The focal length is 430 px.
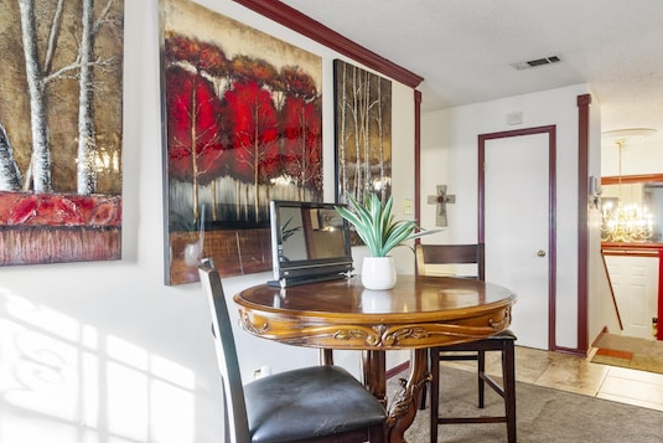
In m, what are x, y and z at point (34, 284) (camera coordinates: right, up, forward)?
(-1.03, -0.22, 1.56)

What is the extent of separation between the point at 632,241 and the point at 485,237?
3.51 meters

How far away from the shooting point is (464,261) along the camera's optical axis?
2.70m

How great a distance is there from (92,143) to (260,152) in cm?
86

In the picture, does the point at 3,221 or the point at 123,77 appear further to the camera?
the point at 123,77

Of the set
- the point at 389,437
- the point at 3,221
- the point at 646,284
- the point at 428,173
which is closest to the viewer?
the point at 3,221

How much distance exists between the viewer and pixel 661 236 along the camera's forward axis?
19.8 ft

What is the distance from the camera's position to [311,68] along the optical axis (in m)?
2.72

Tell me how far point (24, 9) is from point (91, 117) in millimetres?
390

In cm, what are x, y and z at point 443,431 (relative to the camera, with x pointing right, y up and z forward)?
(62, -117, 238)

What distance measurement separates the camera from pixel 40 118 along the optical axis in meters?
1.58

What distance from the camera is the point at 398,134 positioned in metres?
3.60

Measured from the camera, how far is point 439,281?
6.88 feet

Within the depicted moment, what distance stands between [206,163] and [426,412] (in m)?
1.94

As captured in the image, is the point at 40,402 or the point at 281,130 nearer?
the point at 40,402

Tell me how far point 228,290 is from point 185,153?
0.72 meters

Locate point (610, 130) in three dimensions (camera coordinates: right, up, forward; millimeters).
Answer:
(3521, 1142, 5322)

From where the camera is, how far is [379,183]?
3323mm

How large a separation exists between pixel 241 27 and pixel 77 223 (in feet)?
4.20

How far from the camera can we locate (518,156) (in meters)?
4.10

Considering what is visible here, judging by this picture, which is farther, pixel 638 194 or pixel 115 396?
pixel 638 194

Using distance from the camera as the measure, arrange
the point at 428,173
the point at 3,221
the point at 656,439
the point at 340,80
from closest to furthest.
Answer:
1. the point at 3,221
2. the point at 656,439
3. the point at 340,80
4. the point at 428,173

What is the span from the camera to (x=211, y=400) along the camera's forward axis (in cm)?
210
